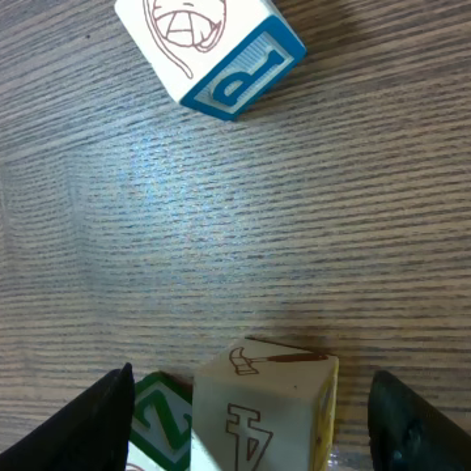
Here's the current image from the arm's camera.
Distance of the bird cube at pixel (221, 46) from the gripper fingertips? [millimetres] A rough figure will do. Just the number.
76
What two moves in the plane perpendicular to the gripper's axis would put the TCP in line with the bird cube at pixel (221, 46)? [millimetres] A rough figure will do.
left 6, up 70
